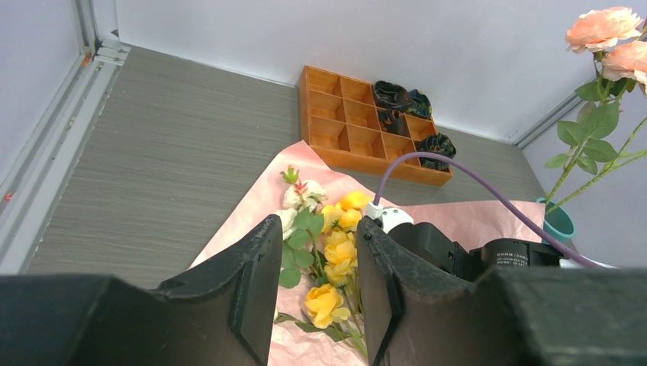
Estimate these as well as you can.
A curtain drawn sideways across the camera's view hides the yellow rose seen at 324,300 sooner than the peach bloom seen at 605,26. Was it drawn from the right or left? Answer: left
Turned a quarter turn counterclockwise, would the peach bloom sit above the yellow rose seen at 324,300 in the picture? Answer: yes
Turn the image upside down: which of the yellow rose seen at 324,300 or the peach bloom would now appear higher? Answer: the yellow rose
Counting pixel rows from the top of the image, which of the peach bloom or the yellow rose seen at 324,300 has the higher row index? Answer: the yellow rose
